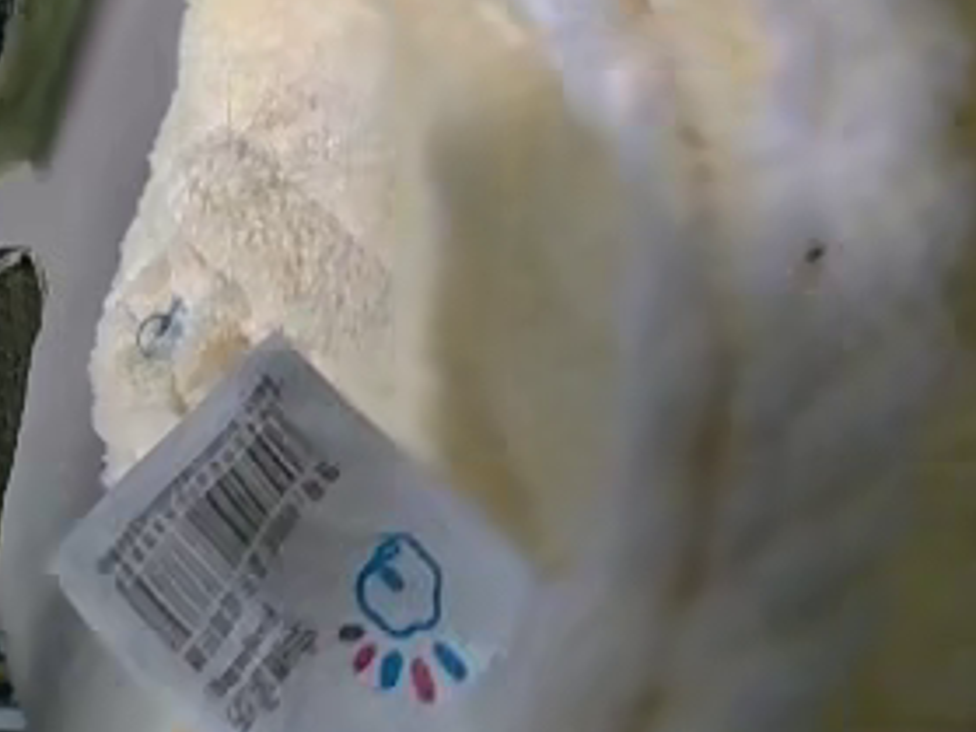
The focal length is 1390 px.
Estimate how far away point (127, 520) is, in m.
0.082
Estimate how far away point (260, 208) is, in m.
0.124
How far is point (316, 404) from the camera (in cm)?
8.1
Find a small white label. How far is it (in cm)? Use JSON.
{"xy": [281, 576], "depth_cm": 7.8}
